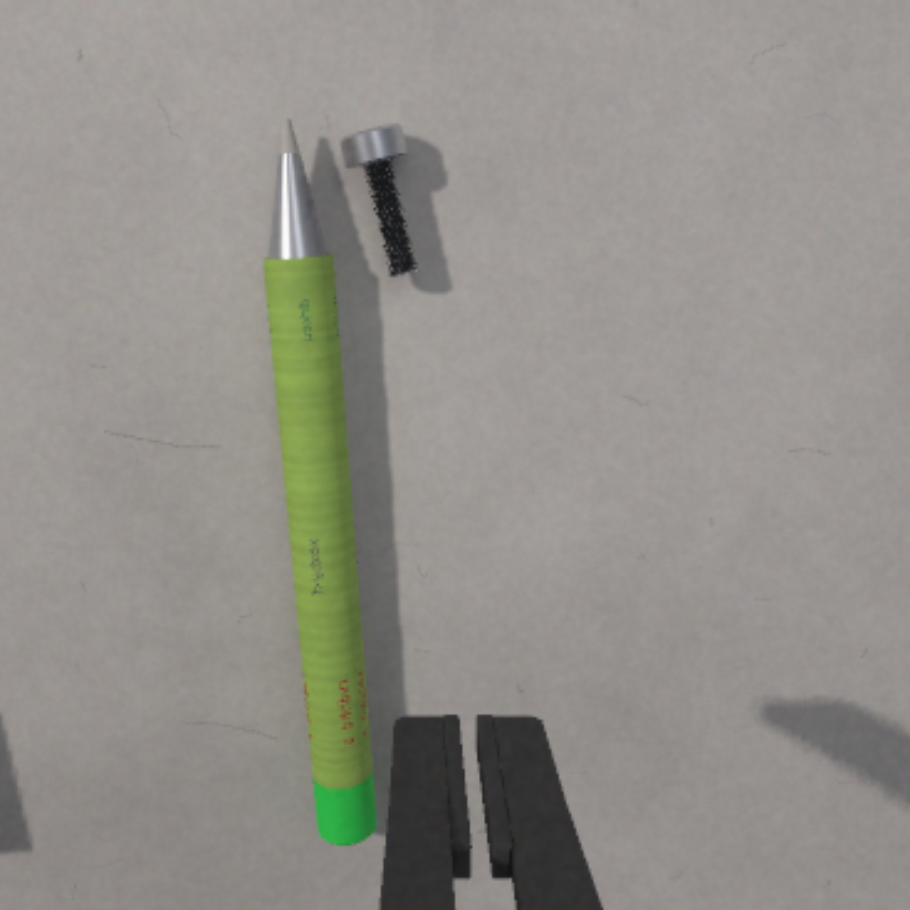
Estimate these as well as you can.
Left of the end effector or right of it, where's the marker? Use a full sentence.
Relative to the end effector, the marker falls on the left.
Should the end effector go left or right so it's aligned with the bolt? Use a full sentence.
To reach the bolt, the hand has to go left.
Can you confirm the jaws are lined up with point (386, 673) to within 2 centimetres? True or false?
false
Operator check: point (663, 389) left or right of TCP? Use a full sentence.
With respect to the fingers, point (663, 389) is located on the right.
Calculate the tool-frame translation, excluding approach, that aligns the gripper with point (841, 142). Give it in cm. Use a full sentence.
The gripper is lined up with point (841, 142) once it moves 7.2 centimetres to the right and 7.3 centimetres up.
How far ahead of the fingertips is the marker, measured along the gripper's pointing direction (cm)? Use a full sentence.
Moving straight along its axis, the tool tip reaches the level of the marker after 6.6 centimetres.
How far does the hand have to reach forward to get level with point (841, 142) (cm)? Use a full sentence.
Only counting the approach direction, point (841, 142) is forward of the fingertip plane by 7.7 centimetres.
